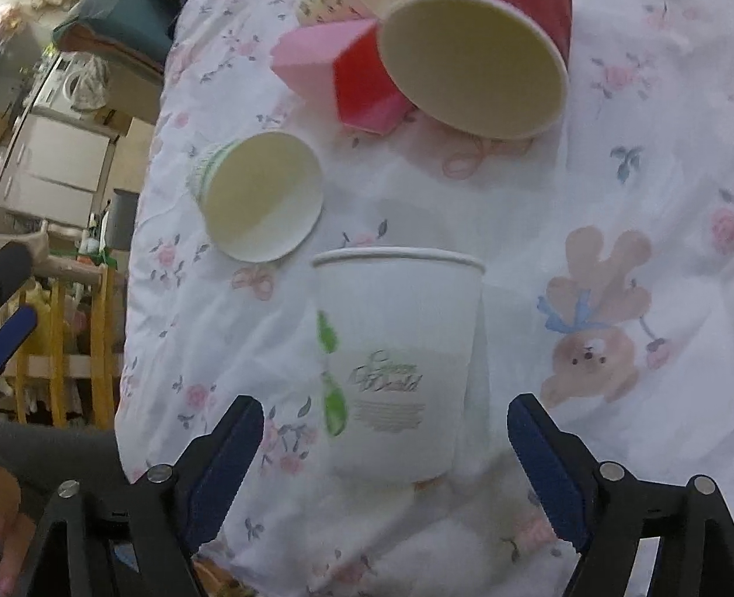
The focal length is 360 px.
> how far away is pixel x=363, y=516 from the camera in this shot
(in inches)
~6.2 inches
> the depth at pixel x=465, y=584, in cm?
~12.1 centimetres
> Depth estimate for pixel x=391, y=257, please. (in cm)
~11.5 centimetres
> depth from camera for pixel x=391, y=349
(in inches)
~4.6 inches
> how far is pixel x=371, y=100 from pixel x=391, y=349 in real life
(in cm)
~13.6 centimetres
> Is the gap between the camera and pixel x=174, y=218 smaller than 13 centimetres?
nope
